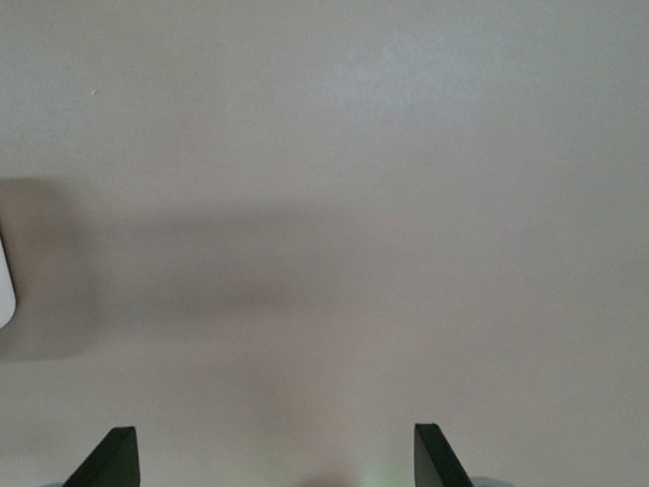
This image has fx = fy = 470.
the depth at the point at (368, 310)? approximately 0.629 metres
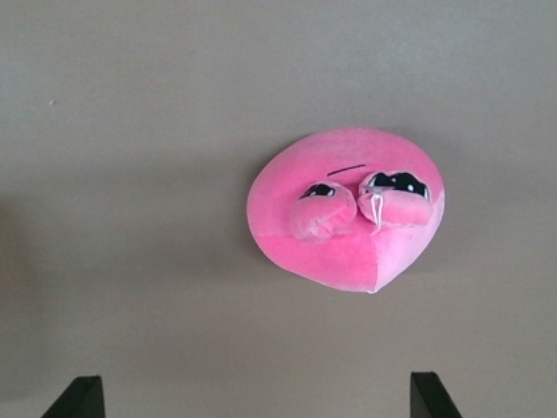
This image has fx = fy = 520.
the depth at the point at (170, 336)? approximately 0.616 metres
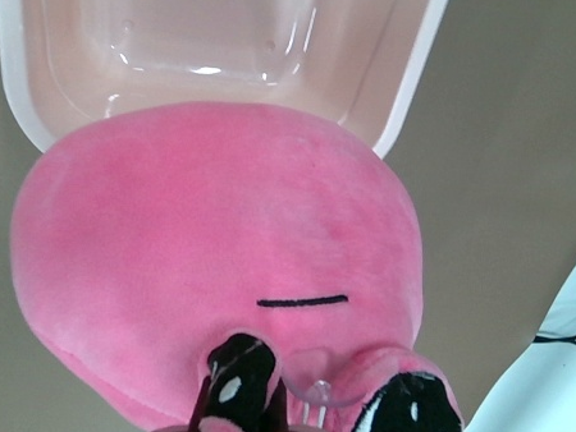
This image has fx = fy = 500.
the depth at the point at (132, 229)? approximately 0.181 metres
